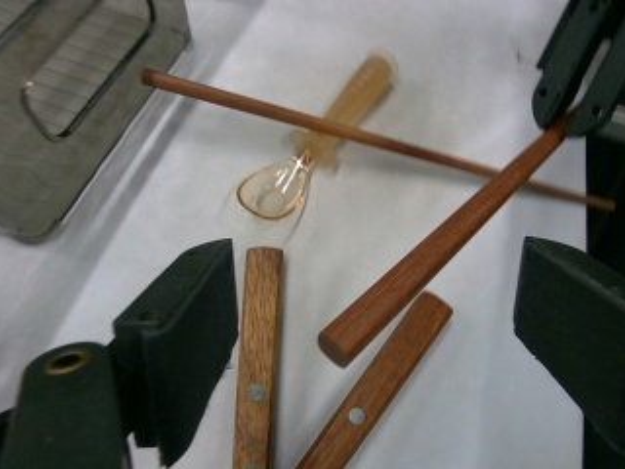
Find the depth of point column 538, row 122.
5.5 inches
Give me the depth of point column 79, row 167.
7.7 inches
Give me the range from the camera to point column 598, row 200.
8.6 inches
